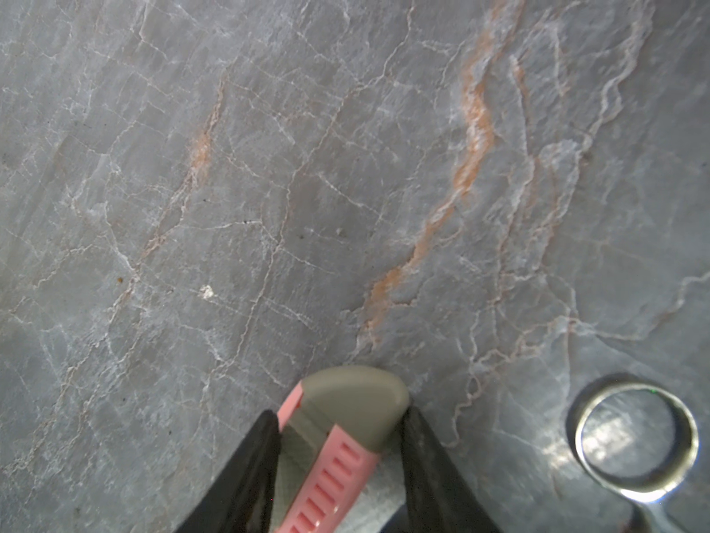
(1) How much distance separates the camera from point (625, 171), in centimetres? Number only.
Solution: 9.0
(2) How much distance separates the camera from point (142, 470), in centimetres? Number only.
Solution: 12.8
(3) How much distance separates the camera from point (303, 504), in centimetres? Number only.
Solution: 8.7
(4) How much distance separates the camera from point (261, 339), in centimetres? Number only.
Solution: 11.7
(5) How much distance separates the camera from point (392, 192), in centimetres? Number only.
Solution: 10.6
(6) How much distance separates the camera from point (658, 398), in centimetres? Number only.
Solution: 8.5
